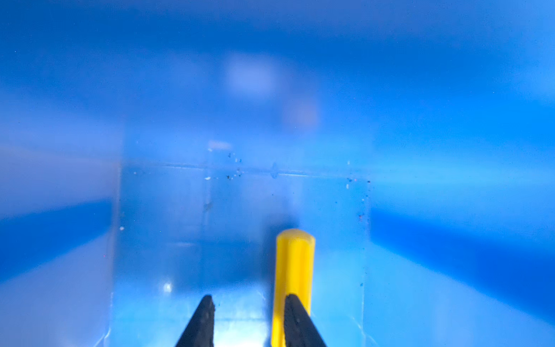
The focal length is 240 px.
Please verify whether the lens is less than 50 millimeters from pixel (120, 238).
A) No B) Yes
A
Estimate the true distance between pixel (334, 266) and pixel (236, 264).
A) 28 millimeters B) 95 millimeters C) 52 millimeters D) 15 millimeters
C
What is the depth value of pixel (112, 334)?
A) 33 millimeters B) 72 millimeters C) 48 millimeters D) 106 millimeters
D
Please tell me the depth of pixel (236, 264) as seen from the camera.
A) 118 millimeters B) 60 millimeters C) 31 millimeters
A
